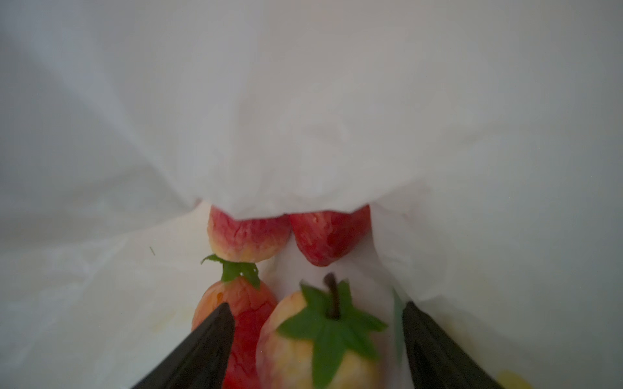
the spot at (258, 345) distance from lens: 0.093 m
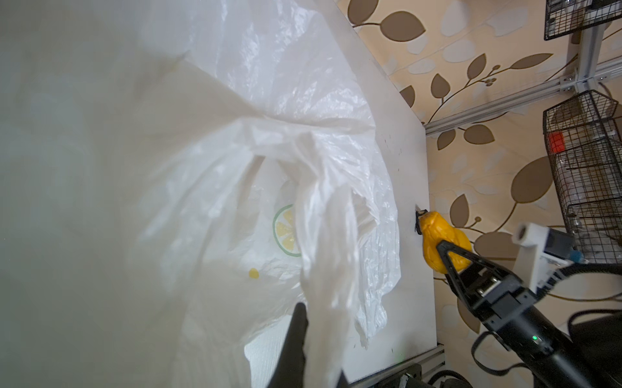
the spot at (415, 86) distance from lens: 0.706 m
